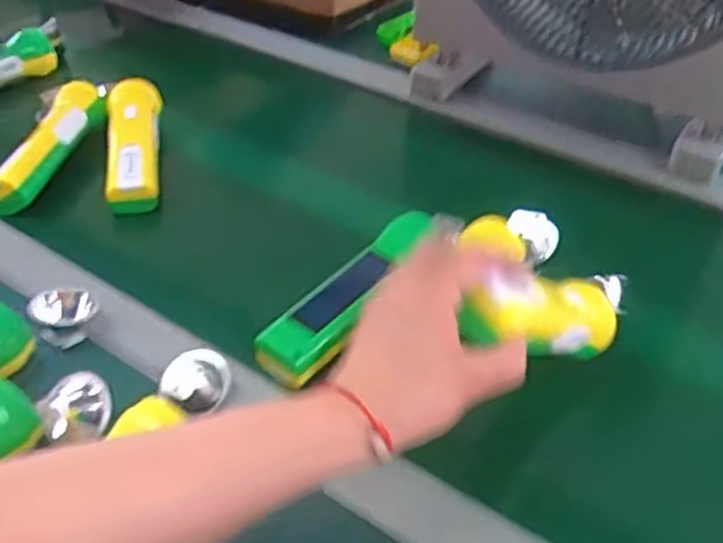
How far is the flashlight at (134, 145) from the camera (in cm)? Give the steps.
Endpoints: (134, 77), (132, 214)
Real size ~ 12.8 cm
Size in pixels = sqrt((134 - 132)**2 + (214 - 77)**2) = 137 px
Focal length ~ 760 px
Distance = focal length * real size / size in pixels = 760 * 12.8 / 137 = 71.0 cm
